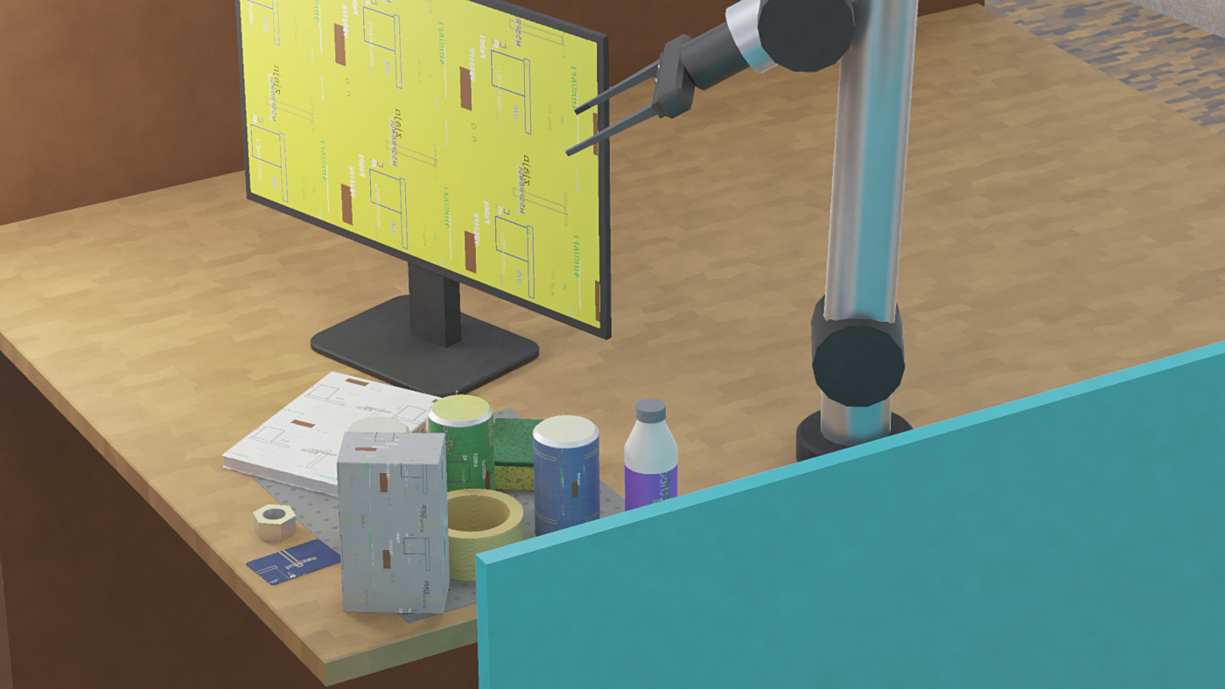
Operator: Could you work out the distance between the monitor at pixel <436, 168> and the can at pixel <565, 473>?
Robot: Just about 0.48 meters.
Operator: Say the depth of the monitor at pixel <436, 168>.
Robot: 4.09 meters from the camera.
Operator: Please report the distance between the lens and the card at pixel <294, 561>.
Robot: That's 3.79 meters.
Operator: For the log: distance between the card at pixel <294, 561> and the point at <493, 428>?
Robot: approx 0.24 meters
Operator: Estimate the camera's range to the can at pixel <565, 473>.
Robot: It's roughly 3.76 meters from the lens.
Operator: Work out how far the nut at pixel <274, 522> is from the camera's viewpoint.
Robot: Roughly 3.82 meters from the viewpoint.
